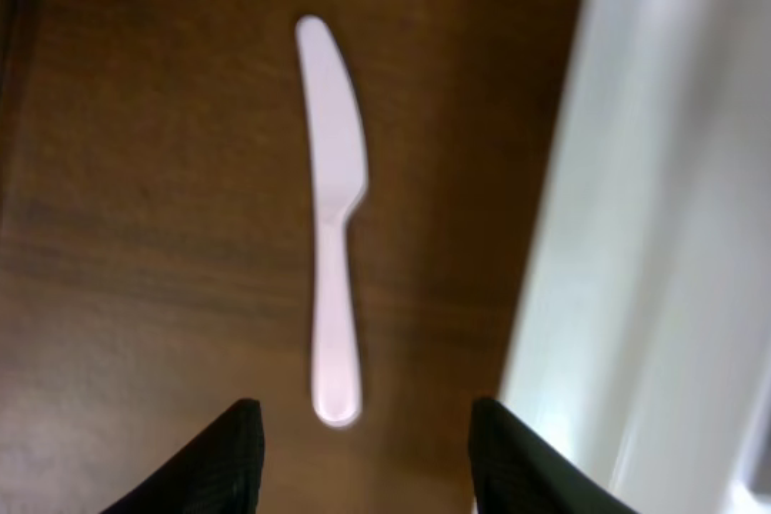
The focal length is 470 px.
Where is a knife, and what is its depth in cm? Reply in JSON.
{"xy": [334, 122], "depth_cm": 19.4}
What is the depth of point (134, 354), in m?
0.215
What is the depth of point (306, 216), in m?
0.203
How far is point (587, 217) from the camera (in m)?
0.202
